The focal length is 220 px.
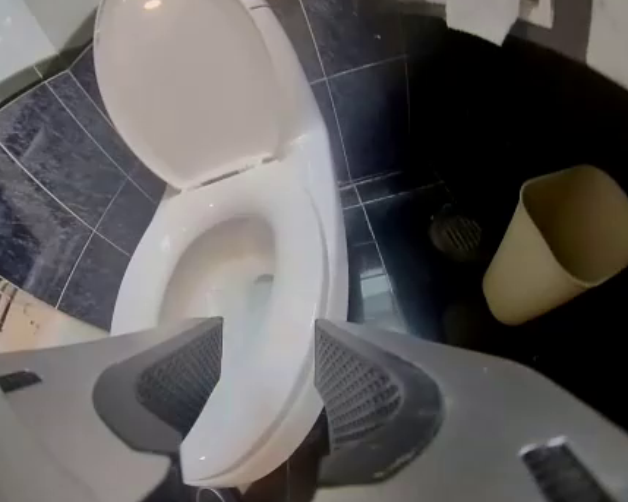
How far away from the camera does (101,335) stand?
421mm

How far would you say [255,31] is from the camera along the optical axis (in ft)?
0.742

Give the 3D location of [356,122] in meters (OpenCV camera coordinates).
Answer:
(0.145, -0.392, 0.619)

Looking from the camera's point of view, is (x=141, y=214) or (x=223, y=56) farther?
(x=141, y=214)

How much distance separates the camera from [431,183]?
0.740 metres

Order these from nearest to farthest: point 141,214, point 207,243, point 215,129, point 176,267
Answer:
point 215,129 → point 176,267 → point 207,243 → point 141,214

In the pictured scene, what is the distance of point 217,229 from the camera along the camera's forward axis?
395 millimetres

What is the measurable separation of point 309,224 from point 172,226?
0.286 metres

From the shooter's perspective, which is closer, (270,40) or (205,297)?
(270,40)

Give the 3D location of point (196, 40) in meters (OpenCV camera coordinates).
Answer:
(-0.178, -0.338, 0.224)

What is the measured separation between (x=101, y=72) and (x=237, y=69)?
28.6cm

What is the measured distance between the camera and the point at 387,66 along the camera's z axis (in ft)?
1.564

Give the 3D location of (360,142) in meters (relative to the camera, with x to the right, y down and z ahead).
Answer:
(0.166, -0.352, 0.684)

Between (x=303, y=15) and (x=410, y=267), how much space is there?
716 millimetres

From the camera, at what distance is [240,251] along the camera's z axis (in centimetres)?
47.1

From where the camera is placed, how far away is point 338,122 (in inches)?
24.08

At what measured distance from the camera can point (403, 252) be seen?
2.173ft

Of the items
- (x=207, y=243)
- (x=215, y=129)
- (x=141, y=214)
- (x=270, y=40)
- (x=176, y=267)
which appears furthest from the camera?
(x=141, y=214)

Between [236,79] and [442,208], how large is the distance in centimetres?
69.6

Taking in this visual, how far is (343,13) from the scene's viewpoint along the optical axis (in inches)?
13.90

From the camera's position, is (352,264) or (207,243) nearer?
(207,243)

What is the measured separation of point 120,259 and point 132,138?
1.258 feet

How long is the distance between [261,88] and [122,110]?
294 mm
